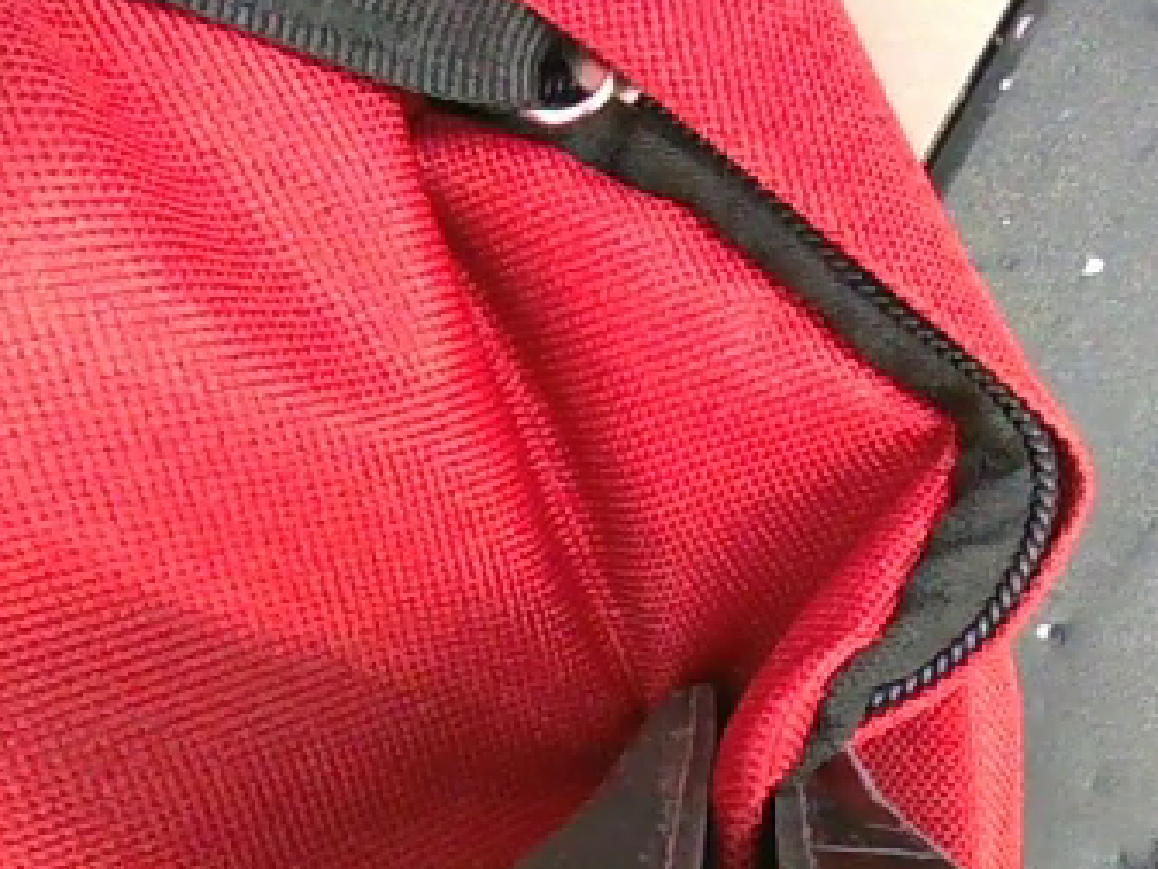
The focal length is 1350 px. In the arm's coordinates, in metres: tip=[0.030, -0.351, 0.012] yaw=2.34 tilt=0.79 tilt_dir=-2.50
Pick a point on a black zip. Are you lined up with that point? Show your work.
Black zip: at (425, 32)
Where the gripper would land if it went straight down: (741, 713)
Error right in the picture ≈ -0.031 m
Error up in the picture ≈ 0.070 m
Picture right, in the arm's axes = (cos(yaw), sin(yaw)) = (cos(2.34), sin(2.34)) = (-0.696, 0.718)
Picture up, in the arm's axes = (-sin(yaw), cos(yaw)) = (-0.718, -0.696)
Move = error right × picture right + error up × picture up = -0.031 × (-0.696, 0.718) + 0.070 × (-0.718, -0.696) = (-0.029, -0.071) m
Goal = tip + move = (0.030, -0.351) + (-0.029, -0.071) = (0.001, -0.422) m
Distance to move = √((-0.029)² + (-0.071)²) = 0.077 m
Lined up (within 0.02 m)? 0.077 ≥ 0.02, so no
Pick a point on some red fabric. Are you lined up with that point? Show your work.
Red fabric: at (194, 477)
Where the gripper would land if it went straight down: (741, 713)
Error right in the picture ≈ -0.055 m
Error up in the picture ≈ 0.028 m
Picture right, in the arm's axes = (cos(yaw), sin(yaw)) = (cos(2.34), sin(2.34)) = (-0.696, 0.718)
Picture up, in the arm's axes = (-sin(yaw), cos(yaw)) = (-0.718, -0.696)
Move = error right × picture right + error up × picture up = -0.055 × (-0.696, 0.718) + 0.028 × (-0.718, -0.696) = (0.018, -0.059) m
Goal = tip + move = (0.030, -0.351) + (0.018, -0.059) = (0.048, -0.410) m
Distance to move = √(0.018² + (-0.059)²) = 0.062 m
Lined up (within 0.02 m)? 0.062 ≥ 0.02, so no
